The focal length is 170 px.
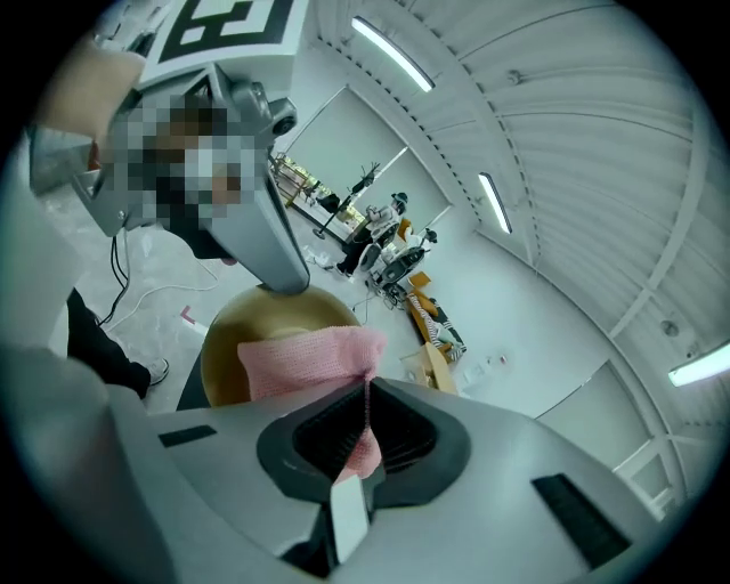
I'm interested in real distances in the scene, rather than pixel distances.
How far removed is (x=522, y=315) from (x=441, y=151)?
345.9 cm

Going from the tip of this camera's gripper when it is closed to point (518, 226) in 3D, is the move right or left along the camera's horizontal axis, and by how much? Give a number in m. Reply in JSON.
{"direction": "right", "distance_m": 2.740}

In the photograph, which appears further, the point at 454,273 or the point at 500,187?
the point at 454,273

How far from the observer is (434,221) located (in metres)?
3.786

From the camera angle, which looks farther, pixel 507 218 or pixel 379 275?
pixel 379 275

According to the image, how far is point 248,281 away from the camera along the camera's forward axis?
134.9cm

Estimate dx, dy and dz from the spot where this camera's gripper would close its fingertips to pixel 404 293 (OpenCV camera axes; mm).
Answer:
(886, -41, 4120)

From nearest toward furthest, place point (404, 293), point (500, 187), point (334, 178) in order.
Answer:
point (500, 187)
point (334, 178)
point (404, 293)

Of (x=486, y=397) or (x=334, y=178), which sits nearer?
(x=486, y=397)

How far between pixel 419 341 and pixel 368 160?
146.84 inches

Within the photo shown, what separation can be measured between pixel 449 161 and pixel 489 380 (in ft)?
13.644

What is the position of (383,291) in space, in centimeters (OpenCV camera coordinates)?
(30.4, -3.7, 351.9)

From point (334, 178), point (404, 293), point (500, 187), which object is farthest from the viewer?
point (404, 293)

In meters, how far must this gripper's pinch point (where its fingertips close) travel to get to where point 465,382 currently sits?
3.132

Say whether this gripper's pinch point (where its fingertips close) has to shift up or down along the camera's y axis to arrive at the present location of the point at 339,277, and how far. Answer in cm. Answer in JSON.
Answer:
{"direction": "up", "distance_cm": 29.3}

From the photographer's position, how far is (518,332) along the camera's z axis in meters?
2.405

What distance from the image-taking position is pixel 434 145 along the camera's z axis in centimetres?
269.7

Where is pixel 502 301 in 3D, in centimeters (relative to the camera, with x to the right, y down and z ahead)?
(259.9, 16.5, 286.1)

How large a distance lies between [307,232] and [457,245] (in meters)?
3.741

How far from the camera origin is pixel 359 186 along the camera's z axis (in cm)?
281.2

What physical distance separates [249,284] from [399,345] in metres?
2.141

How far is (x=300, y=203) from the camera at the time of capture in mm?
3122

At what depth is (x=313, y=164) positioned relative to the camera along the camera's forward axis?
285.3cm

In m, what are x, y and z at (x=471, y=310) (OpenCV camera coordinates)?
(2.129, 0.365, 3.255)

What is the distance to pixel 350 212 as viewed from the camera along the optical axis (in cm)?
345.4

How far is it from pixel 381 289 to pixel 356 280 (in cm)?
68.4

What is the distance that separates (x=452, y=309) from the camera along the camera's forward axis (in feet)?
11.783
